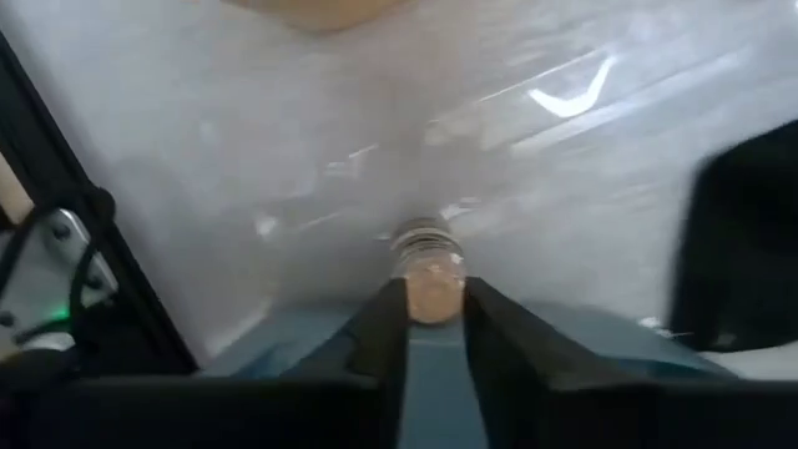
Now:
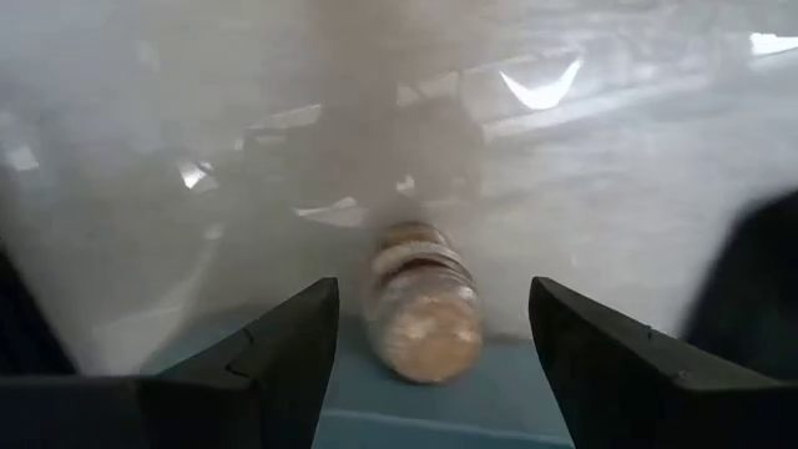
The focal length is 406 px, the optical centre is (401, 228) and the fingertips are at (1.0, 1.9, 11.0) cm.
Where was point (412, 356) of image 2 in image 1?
[418, 304]
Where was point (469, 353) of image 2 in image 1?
[458, 299]
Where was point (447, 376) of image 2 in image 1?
[446, 317]
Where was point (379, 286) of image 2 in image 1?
[395, 259]
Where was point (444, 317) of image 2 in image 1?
[438, 274]
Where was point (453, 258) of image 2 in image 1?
[448, 237]
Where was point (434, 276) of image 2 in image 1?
[430, 248]
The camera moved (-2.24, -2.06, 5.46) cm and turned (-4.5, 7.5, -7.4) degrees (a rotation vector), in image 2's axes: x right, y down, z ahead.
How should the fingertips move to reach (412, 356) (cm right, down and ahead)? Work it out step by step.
Same point in image 1: (418, 304)
Lens distortion: small
With the camera's turn undone = (418, 304) rotated by (4.5, -7.5, 7.4) degrees = (357, 270)
Shift in y = 270 - 356 = -86 px
Pixels from centre = 270 - 228 = 42 px
Depth = (focal length * move down - pixels from centre * move ahead) / shift = (406 * (-2.06) - 42 * 5.46) / (-86) = (-836.36 - 229.32) / (-86) = -1065.68 / (-86) = 12.4 cm
Right of the camera = (x - centre x) * depth / focal length = (412 - 401) * 12.4 / 406 = 0.3 cm
Down from the camera = (y - centre y) * depth / focal length = (356 - 228) * 12.4 / 406 = 3.9 cm
Offset = (right, down, depth) - fingertips = (0.3, 3.9, 12.4) - (1.0, 1.9, 11.0) = (-0.7, 2.0, 1.4) cm
If I closed now, would that point be between the fingertips? no
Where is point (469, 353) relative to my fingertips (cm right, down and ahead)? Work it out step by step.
Same point in image 1: (458, 299)
Lens distortion: small
With the camera's turn undone = (458, 299) rotated by (4.5, -7.5, 7.4) degrees = (397, 269)
Shift in y = 269 - 353 = -84 px
Pixels from centre = 269 - 228 = 41 px
Depth = (focal length * move down - pixels from centre * move ahead) / shift = (406 * (-2.06) - 41 * 5.46) / (-84) = (-836.36 - 223.86) / (-84) = -1060.22 / (-84) = 12.6 cm
Right of the camera = (x - centre x) * depth / focal length = (469 - 401) * 12.6 / 406 = 2.1 cm
Down from the camera = (y - centre y) * depth / focal length = (353 - 228) * 12.6 / 406 = 3.9 cm
Offset = (right, down, depth) - fingertips = (2.1, 3.9, 12.6) - (1.0, 1.9, 11.0) = (1.1, 2.0, 1.6) cm
If I closed now, would that point be between the fingertips? no
